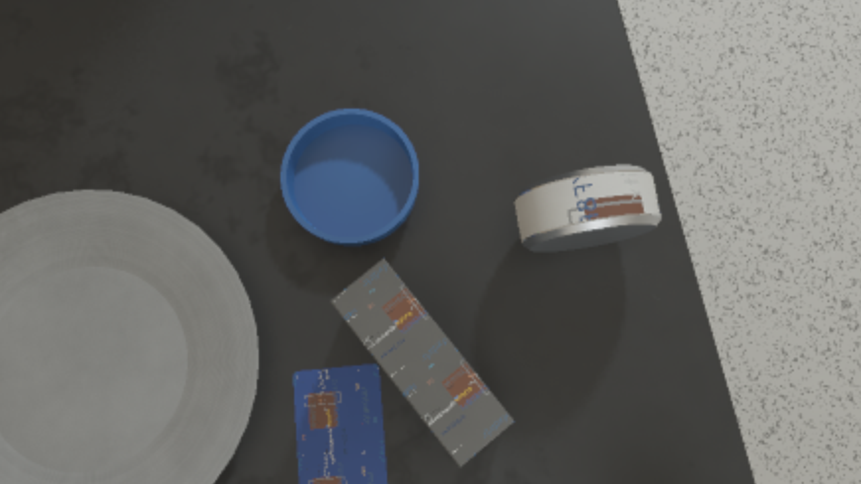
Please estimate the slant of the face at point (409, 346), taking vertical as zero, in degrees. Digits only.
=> 90
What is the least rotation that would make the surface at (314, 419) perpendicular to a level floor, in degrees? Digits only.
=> 90
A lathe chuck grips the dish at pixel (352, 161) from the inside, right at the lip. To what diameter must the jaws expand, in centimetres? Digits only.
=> 8.1
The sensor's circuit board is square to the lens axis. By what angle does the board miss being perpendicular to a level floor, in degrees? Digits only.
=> 81
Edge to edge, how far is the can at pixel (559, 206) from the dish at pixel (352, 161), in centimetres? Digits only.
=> 6.3
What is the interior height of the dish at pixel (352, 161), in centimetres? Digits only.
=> 1.9
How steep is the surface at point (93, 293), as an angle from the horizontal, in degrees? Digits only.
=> 0
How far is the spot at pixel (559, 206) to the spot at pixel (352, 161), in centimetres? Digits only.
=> 15.6
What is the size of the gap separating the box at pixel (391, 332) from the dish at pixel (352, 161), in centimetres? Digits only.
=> 2.3
